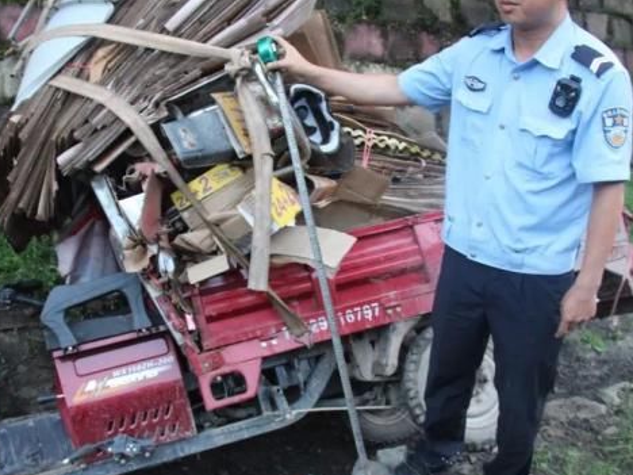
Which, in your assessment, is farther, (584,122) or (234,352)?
(234,352)

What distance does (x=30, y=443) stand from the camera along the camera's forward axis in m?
3.42

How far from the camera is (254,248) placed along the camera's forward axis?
2.90m

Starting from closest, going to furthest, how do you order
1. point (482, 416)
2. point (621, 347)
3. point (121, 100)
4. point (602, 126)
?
point (602, 126) < point (121, 100) < point (482, 416) < point (621, 347)

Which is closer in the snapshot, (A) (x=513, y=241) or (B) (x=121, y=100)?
(A) (x=513, y=241)

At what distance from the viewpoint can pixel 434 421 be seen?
317 centimetres

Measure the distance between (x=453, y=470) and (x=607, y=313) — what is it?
1176 millimetres

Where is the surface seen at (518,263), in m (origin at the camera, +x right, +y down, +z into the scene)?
(0.67, 0.08, 2.68)

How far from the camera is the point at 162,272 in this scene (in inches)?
125

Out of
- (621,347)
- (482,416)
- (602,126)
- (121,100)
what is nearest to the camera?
(602,126)

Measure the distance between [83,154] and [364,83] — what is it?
116 cm

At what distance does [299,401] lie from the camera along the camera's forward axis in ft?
11.4

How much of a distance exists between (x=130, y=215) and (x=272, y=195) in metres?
0.61

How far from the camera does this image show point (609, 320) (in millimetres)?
5487

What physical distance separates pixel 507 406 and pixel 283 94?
1.36 metres

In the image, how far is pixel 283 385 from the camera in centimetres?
347

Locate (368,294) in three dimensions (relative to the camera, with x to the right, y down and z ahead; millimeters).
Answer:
(223, 243, 3472)

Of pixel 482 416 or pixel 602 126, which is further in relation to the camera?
pixel 482 416

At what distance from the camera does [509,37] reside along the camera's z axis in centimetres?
268

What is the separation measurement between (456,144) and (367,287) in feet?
2.91

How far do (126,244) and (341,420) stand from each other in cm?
161

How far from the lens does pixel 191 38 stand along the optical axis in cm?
326

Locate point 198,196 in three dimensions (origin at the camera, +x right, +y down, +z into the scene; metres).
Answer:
(-0.46, -0.16, 3.11)
